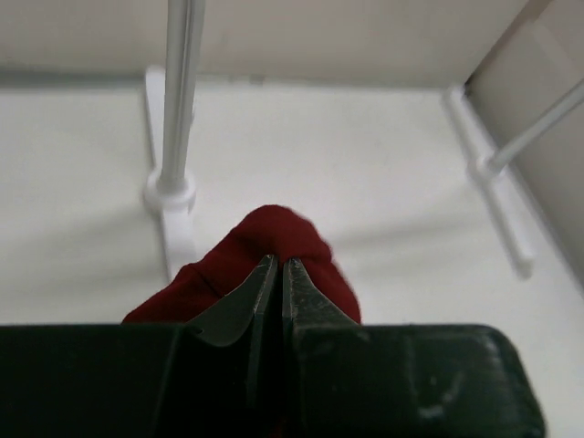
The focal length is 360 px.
Depth reading at the spot at pixel [153, 259]? (Unit: inches) Round it.
Answer:
Its depth is about 16 in.
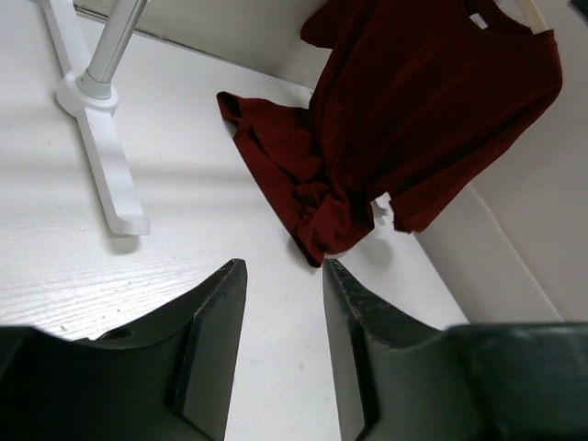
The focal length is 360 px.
Depth reading at the spot at pixel [456, 243]? (Unit: inches) Round it.
Answer:
Its depth is about 31 in.
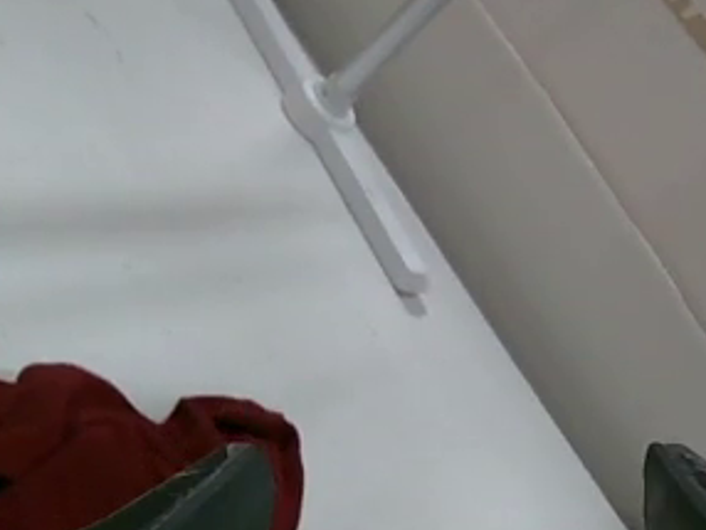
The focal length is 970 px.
Depth reading at the spot at pixel [339, 489]? (Unit: inches) Round it.
Answer:
Its depth is about 22 in.
